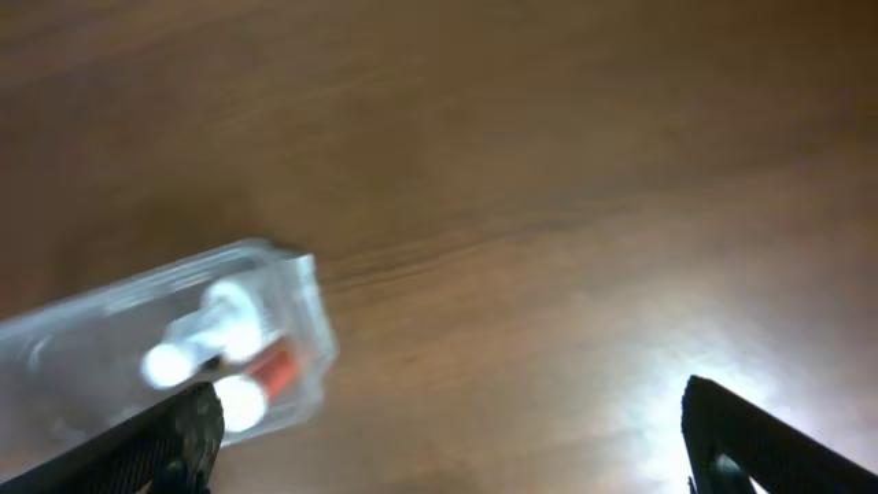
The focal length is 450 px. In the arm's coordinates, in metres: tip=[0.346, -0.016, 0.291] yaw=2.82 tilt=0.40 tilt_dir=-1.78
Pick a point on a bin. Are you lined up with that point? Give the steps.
Bin: at (305, 360)
Going straight down, the gripper lands at: (452, 273)
Error right in the picture ≈ -0.118 m
Error up in the picture ≈ -0.068 m
Picture right, in the arm's axes = (cos(yaw), sin(yaw)) = (cos(2.82), sin(2.82)) = (-0.949, 0.316)
Picture up, in the arm's axes = (-sin(yaw), cos(yaw)) = (-0.316, -0.949)
Move = error right × picture right + error up × picture up = -0.118 × (-0.949, 0.316) + (-0.068) × (-0.316, -0.949) = (0.133, 0.027) m
Goal = tip + move = (0.346, -0.016) + (0.133, 0.027) = (0.479, 0.011) m
Distance to move = √(0.133² + 0.027²) = 0.136 m
Lined up (within 0.02 m)? 0.136 ≥ 0.02, so no
